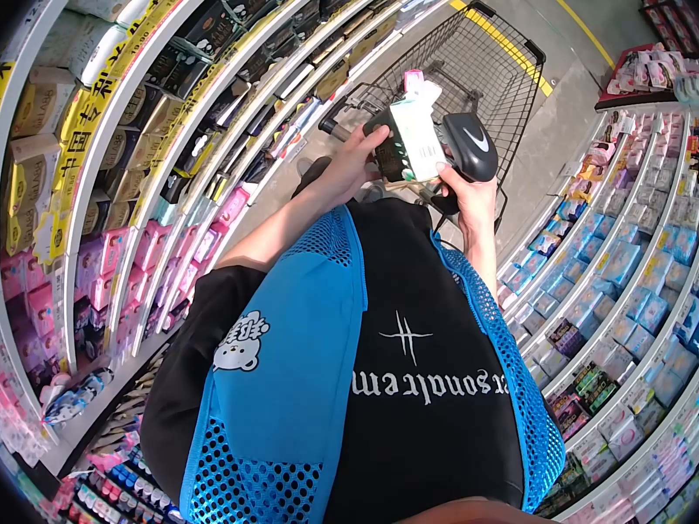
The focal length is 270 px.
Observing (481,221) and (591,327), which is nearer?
(481,221)

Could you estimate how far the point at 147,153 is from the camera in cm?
42.0

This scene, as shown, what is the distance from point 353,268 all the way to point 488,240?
0.21 metres

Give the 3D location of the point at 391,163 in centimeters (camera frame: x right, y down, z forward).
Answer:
(5.8, -13.9, 36.0)

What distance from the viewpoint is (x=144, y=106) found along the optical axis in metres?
0.34

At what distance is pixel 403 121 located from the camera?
325 mm

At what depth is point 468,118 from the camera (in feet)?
0.98

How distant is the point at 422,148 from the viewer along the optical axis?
339 millimetres

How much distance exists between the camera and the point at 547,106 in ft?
4.00

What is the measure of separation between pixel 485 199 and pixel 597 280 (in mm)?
979

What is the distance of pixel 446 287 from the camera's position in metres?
0.30

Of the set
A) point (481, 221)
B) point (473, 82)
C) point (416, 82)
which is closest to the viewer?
point (481, 221)

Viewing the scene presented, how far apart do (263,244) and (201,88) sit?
0.40 m

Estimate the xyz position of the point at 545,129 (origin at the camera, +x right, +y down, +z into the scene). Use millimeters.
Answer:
(1288, -877, 1273)

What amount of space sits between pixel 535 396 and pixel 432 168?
1.048ft

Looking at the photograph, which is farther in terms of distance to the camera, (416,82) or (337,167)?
(416,82)

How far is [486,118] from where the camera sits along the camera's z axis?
86.3cm

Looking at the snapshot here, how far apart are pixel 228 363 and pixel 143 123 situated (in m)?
0.51

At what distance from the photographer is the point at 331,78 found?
3.156 ft

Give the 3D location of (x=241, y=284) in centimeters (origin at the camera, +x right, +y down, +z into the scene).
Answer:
(-12.4, 2.6, 29.4)

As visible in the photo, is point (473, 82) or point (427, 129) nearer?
point (427, 129)

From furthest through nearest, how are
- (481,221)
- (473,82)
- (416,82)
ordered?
1. (473,82)
2. (416,82)
3. (481,221)

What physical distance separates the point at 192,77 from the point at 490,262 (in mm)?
648
